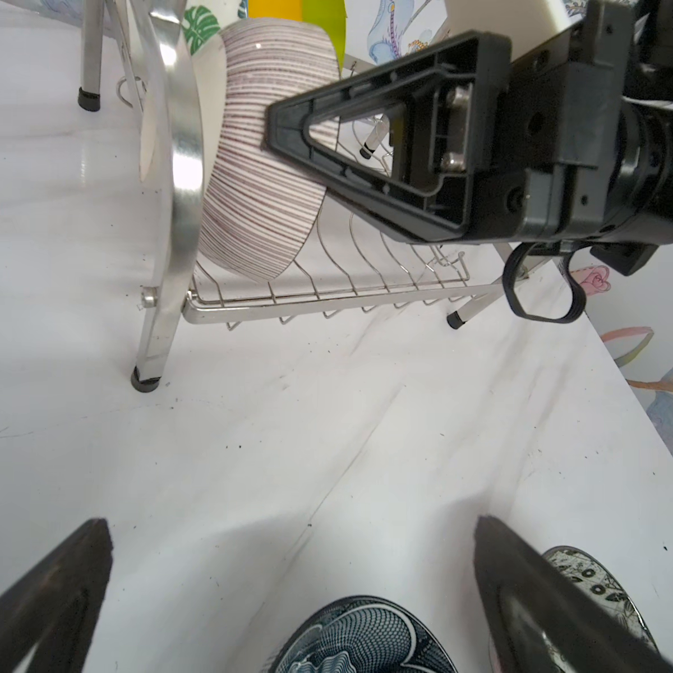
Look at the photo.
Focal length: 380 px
1. Where's the rack leg near (95,61) relative to the claw, left or right?
left
2. how far in front of the tool tip is the rack leg near (95,61), along the approach
[inches]
10.8
